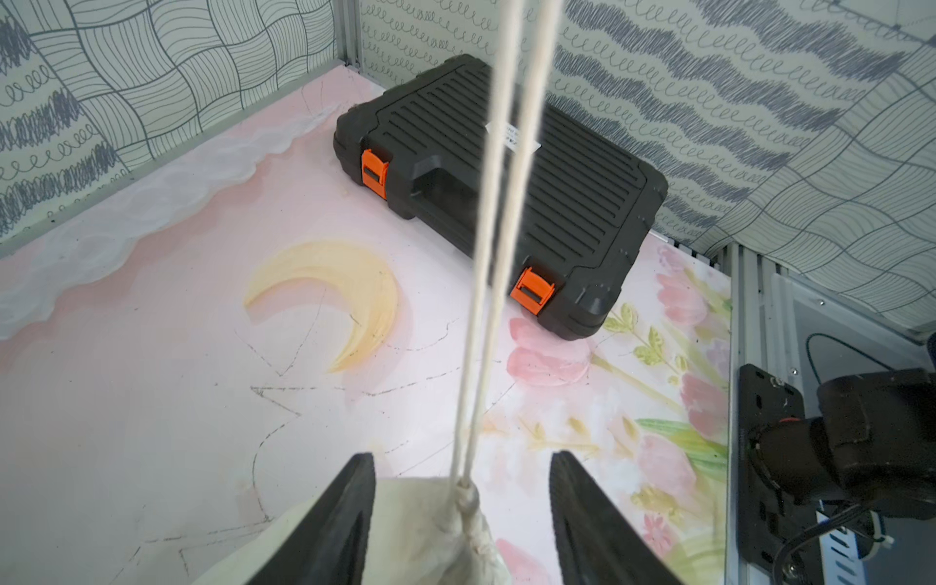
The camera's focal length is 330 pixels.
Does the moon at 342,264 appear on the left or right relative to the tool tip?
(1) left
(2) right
(1)
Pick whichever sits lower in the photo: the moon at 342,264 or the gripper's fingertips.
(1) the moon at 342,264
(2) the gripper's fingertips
(2)
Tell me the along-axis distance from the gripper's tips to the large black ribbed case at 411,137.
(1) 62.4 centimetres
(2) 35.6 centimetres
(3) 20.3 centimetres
(2)
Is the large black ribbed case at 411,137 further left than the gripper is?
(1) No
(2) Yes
(2)
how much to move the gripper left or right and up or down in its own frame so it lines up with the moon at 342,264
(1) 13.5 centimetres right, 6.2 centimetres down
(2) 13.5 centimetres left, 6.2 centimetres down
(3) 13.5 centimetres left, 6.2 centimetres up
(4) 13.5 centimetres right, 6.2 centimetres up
(2)
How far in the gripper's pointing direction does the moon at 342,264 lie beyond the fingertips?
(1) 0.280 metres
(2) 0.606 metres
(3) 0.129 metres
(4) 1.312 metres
(1)
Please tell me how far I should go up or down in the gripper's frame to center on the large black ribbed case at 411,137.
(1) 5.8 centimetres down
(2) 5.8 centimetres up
(2)
